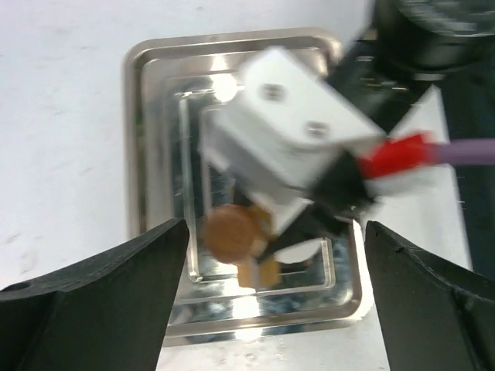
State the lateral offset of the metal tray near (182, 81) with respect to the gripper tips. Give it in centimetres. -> 12.4 cm to the left
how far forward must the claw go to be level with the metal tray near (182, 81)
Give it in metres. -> 0.274 m
